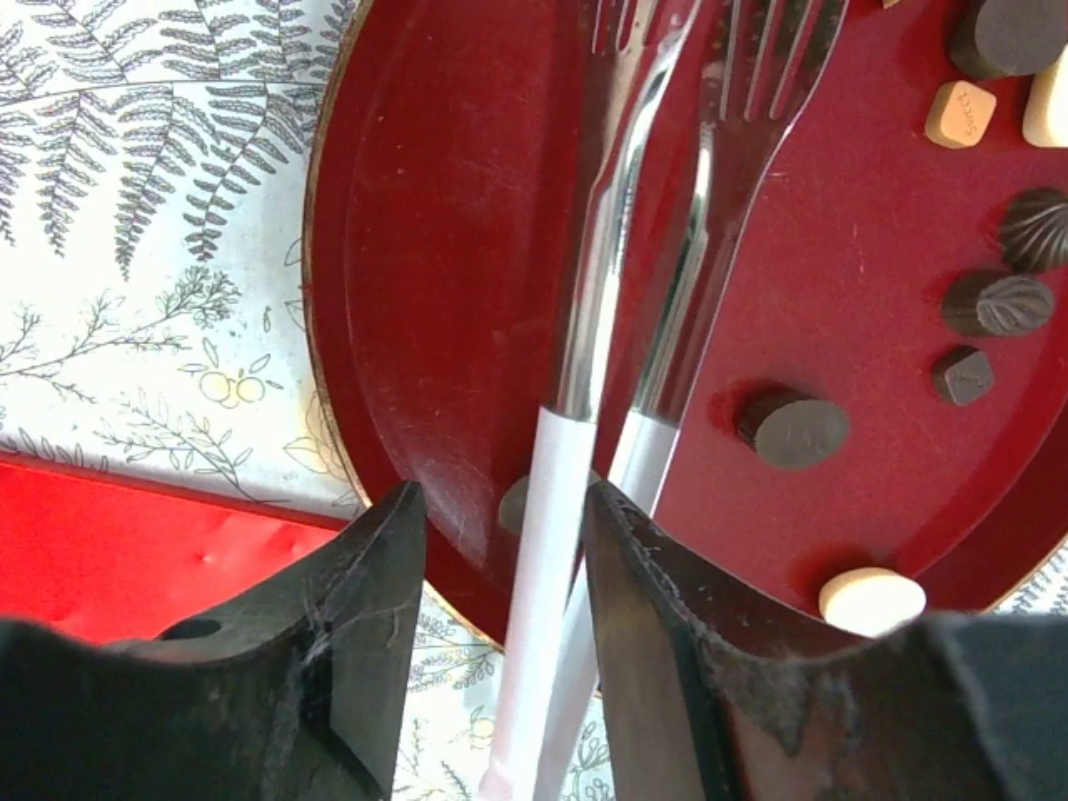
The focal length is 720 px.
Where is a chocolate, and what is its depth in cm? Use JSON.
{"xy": [1048, 232], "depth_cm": 24.2}
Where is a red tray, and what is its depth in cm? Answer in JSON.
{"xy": [950, 496], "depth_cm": 28.1}
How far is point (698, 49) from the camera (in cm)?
21.6
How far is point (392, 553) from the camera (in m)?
0.110
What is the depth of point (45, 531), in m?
0.222
